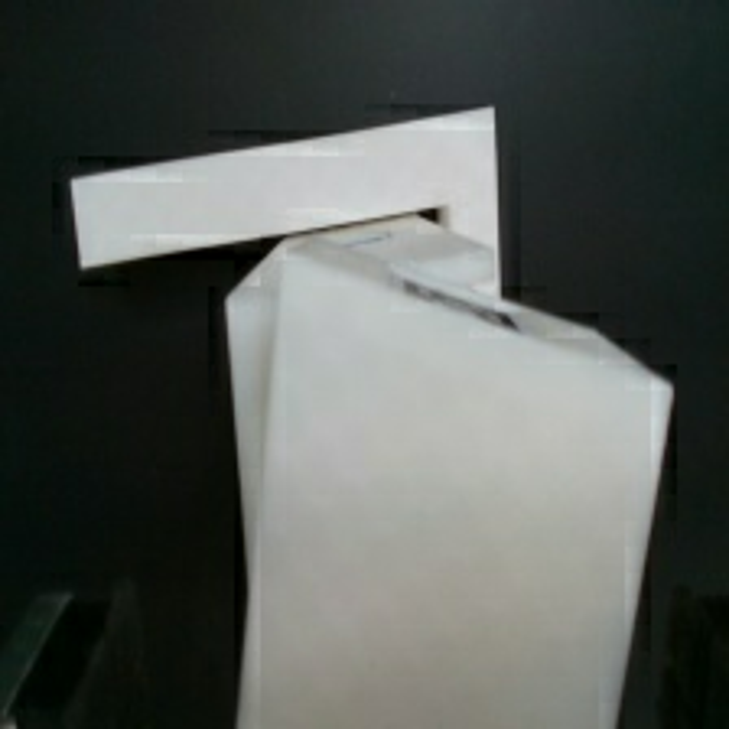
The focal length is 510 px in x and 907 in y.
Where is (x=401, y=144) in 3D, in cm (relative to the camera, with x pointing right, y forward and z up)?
(1.3, 21.1, 4.9)

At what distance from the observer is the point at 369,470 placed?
0.08 metres

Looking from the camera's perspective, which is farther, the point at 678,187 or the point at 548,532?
the point at 678,187

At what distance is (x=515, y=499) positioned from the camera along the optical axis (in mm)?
80

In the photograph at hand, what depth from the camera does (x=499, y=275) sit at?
0.25 m

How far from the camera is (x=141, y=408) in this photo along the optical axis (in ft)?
0.81

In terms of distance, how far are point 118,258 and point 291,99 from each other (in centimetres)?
8.3

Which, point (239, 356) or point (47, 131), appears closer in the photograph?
point (239, 356)

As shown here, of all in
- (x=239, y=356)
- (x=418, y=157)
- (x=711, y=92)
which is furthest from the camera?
(x=711, y=92)

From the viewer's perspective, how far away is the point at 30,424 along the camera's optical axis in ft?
0.80

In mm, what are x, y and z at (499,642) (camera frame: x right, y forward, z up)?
(21, 83, -26)

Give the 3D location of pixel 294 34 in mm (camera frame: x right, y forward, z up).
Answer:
(-34, 232, 82)

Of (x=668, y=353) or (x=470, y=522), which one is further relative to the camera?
(x=668, y=353)

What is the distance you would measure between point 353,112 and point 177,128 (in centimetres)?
8.0

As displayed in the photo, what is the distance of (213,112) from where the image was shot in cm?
23.4

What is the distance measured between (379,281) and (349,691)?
38 millimetres

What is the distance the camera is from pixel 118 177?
0.677 ft

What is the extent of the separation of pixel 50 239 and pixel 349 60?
145 millimetres

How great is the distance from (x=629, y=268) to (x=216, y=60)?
0.663 ft

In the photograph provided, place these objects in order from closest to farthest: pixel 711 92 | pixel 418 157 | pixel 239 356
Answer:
pixel 239 356 < pixel 418 157 < pixel 711 92

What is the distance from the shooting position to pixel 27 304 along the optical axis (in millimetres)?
239

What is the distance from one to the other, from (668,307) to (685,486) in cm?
5.3

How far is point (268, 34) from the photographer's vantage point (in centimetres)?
23.1
